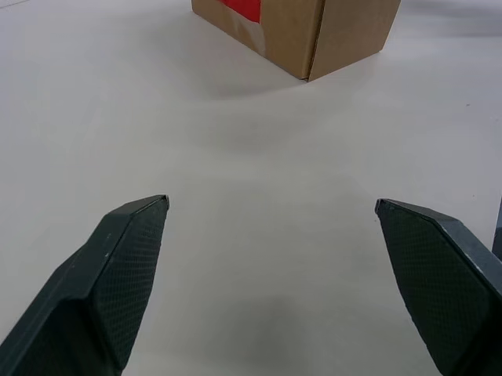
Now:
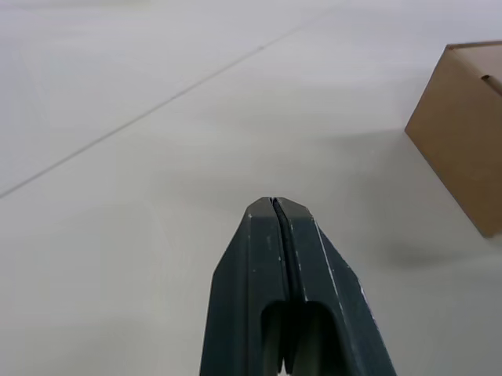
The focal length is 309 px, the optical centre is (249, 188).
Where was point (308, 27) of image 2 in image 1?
out of view
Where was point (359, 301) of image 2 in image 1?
on the gripper
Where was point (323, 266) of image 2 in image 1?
on the gripper
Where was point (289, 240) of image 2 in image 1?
on the gripper
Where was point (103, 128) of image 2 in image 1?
out of view
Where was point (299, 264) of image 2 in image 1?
on the gripper
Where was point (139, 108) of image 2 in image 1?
out of view
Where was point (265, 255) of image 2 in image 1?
on the gripper
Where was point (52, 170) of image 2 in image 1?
out of view
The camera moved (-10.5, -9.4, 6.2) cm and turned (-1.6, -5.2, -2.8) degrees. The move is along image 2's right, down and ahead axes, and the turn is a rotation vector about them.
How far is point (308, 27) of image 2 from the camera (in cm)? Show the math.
In image 1: out of view, so can't triangulate
Estimated depth ~ 28.0 cm
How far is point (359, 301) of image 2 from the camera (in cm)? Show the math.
In image 1: it moves with the camera, so can't triangulate
Estimated depth ~ 5.8 cm
